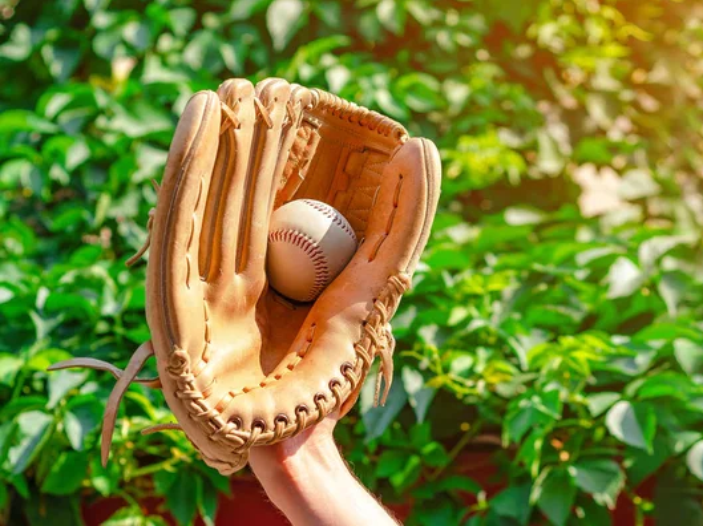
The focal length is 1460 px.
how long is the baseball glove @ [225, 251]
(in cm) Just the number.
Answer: 28.0
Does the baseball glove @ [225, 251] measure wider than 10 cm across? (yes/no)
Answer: Yes
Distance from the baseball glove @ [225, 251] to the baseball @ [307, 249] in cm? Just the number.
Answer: 8.0
